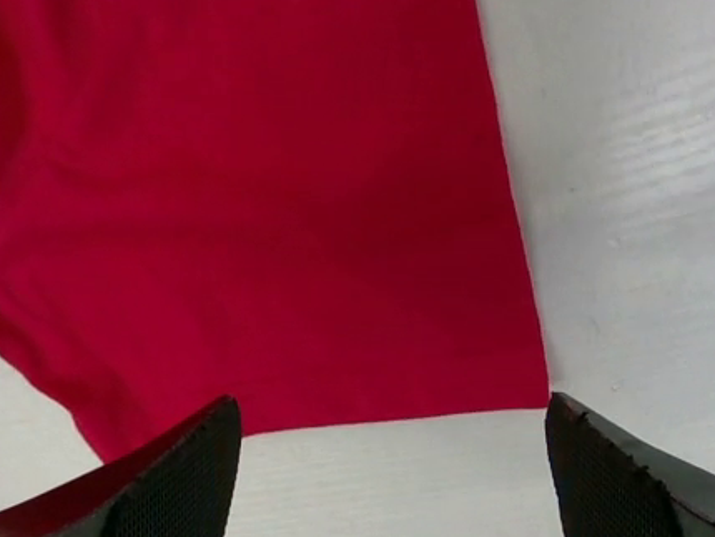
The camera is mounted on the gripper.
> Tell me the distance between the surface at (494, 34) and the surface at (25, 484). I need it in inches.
9.7 inches
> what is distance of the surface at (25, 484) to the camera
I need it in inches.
Somewhere near 10.5 inches.
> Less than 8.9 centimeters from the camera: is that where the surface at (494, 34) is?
No
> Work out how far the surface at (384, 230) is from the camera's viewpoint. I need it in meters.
That's 0.188 meters.
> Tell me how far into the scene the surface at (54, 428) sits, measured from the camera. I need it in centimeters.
It's roughly 25.0 centimeters from the lens.
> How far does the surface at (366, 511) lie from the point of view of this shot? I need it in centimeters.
It's roughly 23.8 centimeters from the lens.
